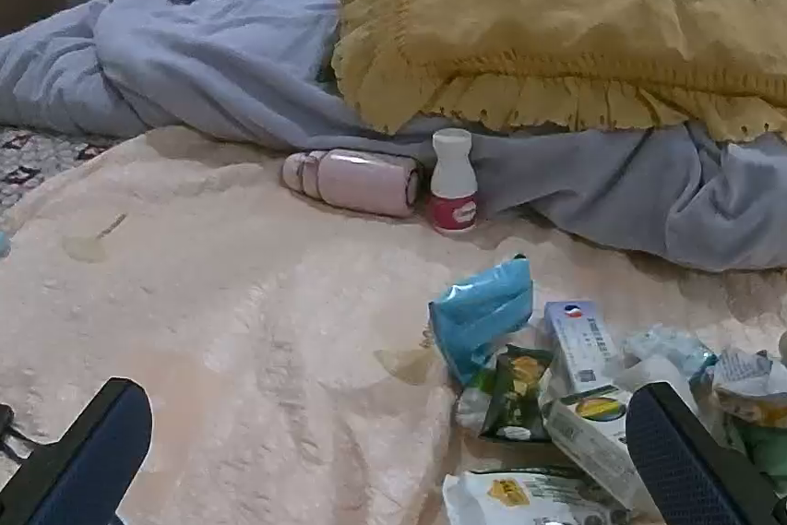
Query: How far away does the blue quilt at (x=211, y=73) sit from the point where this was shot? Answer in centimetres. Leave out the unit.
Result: 73.6
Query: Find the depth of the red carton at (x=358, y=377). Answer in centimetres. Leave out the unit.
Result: not in this picture
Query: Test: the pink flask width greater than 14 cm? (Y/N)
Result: N
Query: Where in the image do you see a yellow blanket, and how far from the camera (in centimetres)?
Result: (x=618, y=18), 49.7 cm
